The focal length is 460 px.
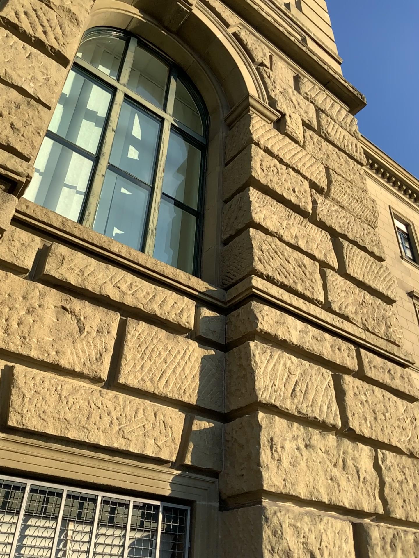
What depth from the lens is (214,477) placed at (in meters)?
2.86

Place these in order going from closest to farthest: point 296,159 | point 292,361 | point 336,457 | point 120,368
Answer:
point 120,368, point 336,457, point 292,361, point 296,159

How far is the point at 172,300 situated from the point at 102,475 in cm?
120

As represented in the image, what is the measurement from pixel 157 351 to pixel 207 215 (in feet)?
5.77

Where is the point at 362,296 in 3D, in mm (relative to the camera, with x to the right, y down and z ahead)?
(1413, 213, 4266)

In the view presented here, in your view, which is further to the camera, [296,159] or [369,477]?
[296,159]

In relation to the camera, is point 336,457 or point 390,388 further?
point 390,388

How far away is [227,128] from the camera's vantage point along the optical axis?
190 inches

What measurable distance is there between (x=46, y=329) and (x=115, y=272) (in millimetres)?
626

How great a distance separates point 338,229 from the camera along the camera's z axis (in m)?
4.64

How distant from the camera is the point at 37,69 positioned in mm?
3002

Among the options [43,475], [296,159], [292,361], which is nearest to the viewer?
[43,475]

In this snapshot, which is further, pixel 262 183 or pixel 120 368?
pixel 262 183

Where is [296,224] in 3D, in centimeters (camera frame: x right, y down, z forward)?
(80, -44, 420)

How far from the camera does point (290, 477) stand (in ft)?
8.88

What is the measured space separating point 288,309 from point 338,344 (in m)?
0.54

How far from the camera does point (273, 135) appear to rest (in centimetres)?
471

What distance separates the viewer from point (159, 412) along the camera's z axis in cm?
278

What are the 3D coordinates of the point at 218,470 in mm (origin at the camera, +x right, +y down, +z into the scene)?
(59, 1219, 2859)

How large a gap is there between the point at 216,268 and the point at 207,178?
119 cm

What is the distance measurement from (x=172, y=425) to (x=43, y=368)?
84cm

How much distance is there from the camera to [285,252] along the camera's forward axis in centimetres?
386

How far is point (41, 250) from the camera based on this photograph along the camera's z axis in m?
2.78
